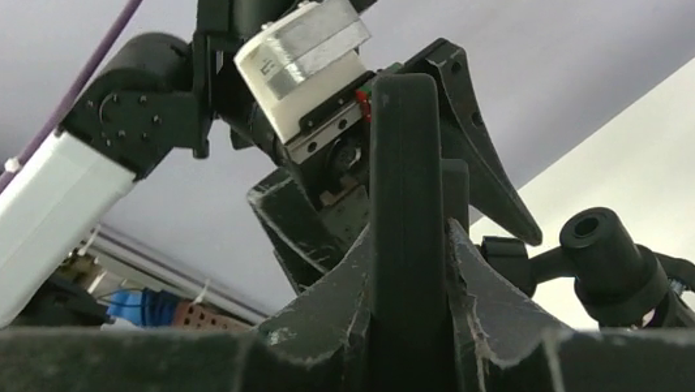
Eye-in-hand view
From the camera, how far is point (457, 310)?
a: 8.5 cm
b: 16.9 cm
a
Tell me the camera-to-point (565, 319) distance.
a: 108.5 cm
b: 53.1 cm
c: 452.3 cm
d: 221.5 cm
b
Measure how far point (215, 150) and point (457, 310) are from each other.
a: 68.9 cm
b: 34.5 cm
a
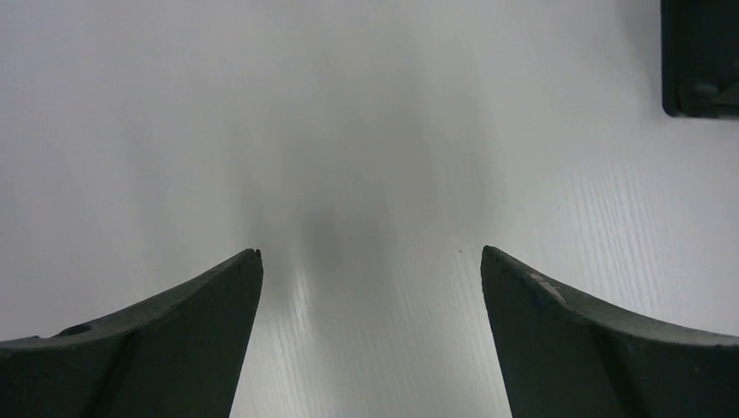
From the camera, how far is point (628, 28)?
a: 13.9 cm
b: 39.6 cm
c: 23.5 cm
c
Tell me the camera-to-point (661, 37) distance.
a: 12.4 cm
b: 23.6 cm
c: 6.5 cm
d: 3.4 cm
b
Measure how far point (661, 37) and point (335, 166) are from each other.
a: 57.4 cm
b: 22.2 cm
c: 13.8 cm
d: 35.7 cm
b
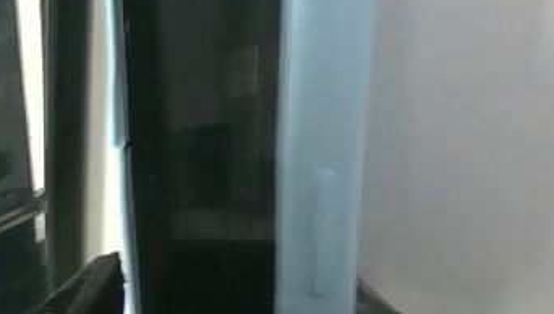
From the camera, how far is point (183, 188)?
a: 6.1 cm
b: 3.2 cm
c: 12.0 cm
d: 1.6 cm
c
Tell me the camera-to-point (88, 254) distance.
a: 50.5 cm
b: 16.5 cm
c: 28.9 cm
b
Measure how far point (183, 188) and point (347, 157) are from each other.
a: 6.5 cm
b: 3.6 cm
b
